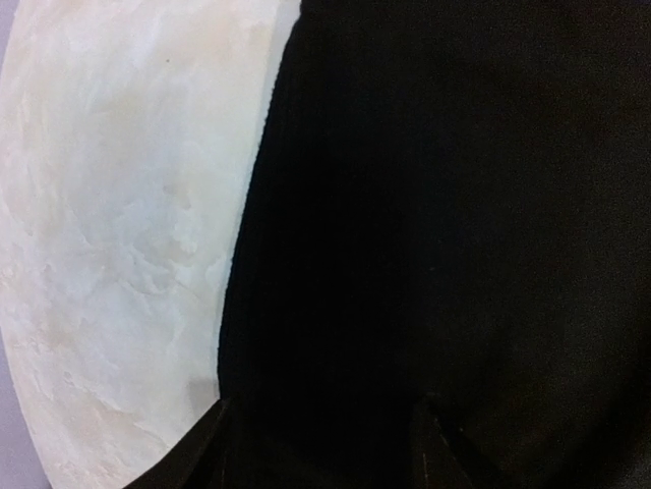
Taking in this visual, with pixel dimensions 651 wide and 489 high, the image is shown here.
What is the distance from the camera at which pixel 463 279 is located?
0.085 metres

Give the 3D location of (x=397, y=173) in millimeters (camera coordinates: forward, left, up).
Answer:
(85, -19, 17)

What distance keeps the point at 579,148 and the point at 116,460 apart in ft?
0.750

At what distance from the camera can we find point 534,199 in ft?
0.256

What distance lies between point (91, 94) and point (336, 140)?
0.314 ft

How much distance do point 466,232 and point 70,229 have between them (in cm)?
13.9

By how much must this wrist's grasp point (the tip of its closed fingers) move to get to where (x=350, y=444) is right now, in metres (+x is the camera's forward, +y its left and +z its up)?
(0.009, -0.009, -0.016)

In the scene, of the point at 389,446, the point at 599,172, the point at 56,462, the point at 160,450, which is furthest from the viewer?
the point at 56,462

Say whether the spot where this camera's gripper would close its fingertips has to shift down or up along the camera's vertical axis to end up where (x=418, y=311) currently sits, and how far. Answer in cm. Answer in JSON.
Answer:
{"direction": "up", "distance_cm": 3.3}

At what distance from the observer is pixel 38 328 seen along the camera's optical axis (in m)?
0.126

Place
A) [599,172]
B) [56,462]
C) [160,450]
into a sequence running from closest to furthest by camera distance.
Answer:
[599,172], [160,450], [56,462]

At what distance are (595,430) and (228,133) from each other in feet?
0.502

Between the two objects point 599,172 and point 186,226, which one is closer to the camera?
point 599,172

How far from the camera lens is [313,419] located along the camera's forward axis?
10.2 cm

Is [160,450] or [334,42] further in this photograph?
[160,450]

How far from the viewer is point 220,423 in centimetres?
7.8

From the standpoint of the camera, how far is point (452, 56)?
7.8cm

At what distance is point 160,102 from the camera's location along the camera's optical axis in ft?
0.316

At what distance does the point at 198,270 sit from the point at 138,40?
0.083 meters

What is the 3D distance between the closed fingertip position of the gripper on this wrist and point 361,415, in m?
0.013

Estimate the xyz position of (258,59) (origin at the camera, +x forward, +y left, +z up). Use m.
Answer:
(0.089, 0.018, 0.051)

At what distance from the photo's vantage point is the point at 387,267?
0.089 metres

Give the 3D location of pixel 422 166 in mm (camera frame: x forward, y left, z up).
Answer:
(84, -25, 18)

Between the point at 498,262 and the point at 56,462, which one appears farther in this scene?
the point at 56,462

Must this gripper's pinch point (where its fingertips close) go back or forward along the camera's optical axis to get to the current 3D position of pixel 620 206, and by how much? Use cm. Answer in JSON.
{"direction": "back", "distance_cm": 2.1}

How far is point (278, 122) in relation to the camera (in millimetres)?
89
